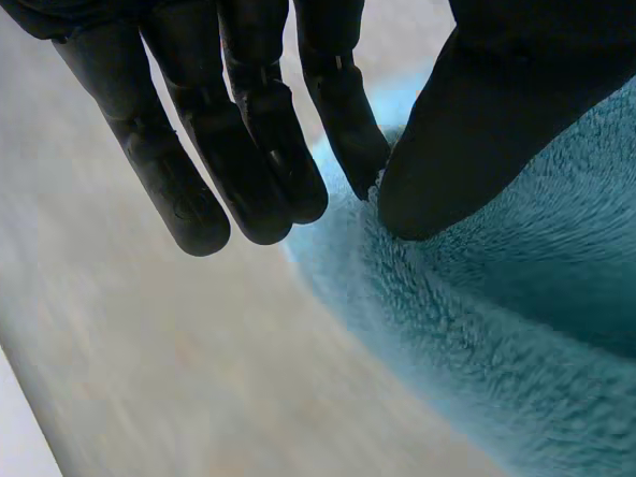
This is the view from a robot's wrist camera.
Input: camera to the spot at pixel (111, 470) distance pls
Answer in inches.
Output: Around 21.9 in.
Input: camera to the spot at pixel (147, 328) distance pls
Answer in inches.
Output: Around 24.5 in.
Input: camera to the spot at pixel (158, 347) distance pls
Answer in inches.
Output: Around 24.1 in.
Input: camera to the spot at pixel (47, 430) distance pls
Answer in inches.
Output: Around 22.7 in.
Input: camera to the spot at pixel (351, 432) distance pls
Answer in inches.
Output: Around 21.5 in.
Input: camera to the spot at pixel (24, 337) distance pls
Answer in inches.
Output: Around 25.0 in.
